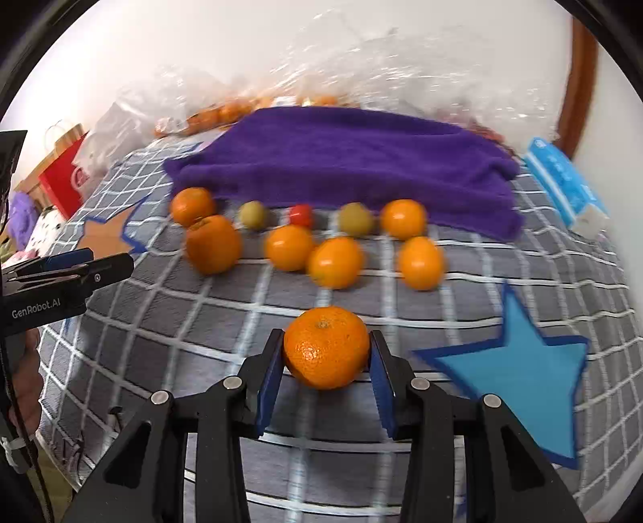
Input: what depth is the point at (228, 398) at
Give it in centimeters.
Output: 6.6 centimeters.
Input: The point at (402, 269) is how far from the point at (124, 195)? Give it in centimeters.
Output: 38.2 centimeters.
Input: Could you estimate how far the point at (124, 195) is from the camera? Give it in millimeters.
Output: 263 millimeters.
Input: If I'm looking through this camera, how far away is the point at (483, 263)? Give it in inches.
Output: 6.8 inches.
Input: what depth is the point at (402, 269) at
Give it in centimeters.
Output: 15.8 centimeters.
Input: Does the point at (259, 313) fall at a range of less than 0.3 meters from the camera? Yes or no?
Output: Yes.
